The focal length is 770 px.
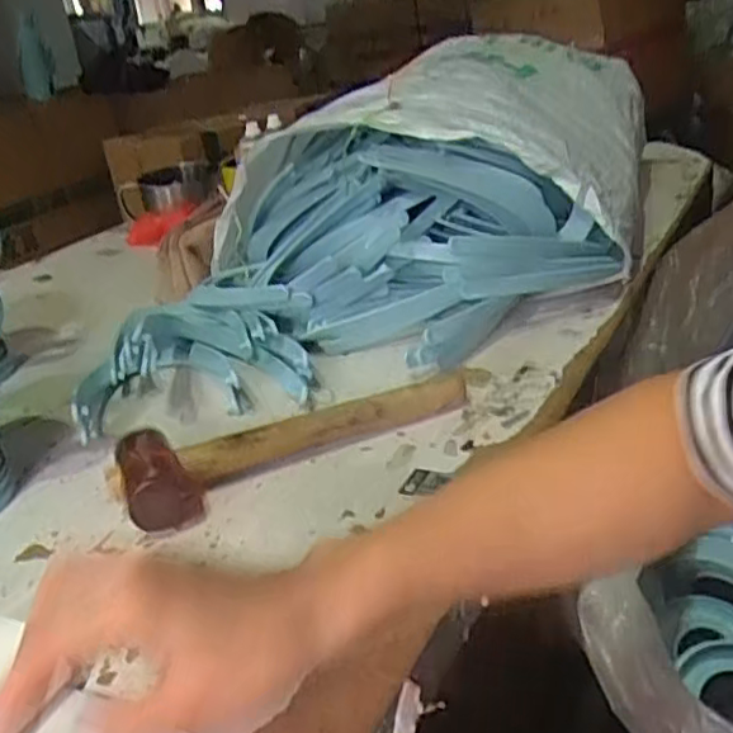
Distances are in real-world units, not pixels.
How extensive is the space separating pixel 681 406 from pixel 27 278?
1082mm

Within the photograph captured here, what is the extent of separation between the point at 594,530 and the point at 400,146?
0.537 meters

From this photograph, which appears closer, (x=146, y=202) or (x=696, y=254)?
(x=696, y=254)

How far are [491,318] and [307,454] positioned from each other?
27.2cm

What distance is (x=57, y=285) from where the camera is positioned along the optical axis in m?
1.153

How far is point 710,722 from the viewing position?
0.531m

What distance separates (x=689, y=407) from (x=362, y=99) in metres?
0.629

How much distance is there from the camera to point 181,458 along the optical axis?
1.834 feet

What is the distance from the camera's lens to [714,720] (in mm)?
530

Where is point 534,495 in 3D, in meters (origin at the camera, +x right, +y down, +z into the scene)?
(0.080, 0.061, 0.367)

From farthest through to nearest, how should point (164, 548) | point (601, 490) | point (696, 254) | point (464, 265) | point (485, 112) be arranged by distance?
point (696, 254)
point (485, 112)
point (464, 265)
point (164, 548)
point (601, 490)

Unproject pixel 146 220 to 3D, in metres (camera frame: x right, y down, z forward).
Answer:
(-0.376, -0.250, 1.317)

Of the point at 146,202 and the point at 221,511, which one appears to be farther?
the point at 146,202

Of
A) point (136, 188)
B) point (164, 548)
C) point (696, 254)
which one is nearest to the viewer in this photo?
point (164, 548)

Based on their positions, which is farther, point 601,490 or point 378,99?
point 378,99

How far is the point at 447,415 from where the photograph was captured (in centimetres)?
62.2

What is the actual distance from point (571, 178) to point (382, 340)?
0.246m

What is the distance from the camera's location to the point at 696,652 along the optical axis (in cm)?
83.6

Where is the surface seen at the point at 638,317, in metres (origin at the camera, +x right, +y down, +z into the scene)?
(0.306, -0.055, 0.866)

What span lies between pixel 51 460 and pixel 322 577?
42.1 cm

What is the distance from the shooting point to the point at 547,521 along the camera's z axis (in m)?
0.363

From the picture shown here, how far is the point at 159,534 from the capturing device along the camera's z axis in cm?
53.2

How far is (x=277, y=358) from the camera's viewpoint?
0.765 m
